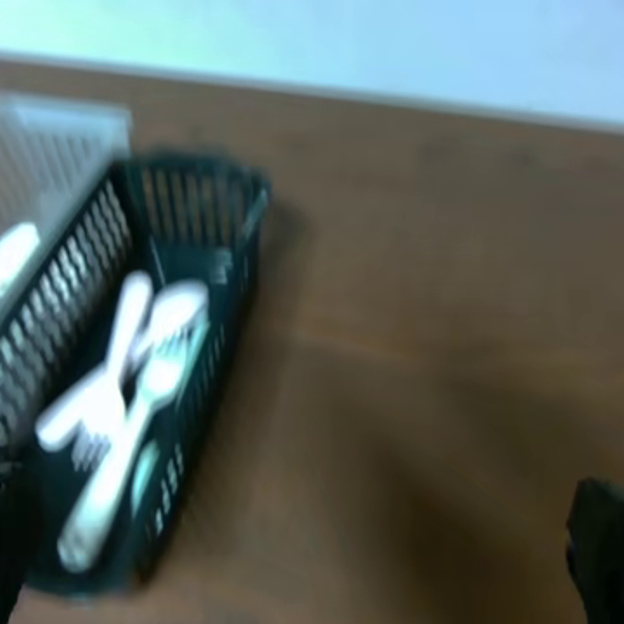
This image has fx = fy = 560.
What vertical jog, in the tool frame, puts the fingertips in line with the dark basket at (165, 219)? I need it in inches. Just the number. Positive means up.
-2.0
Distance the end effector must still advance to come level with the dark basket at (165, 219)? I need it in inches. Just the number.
14.4
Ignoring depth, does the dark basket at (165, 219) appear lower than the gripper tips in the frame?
no
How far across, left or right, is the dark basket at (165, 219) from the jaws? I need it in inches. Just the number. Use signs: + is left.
4.4
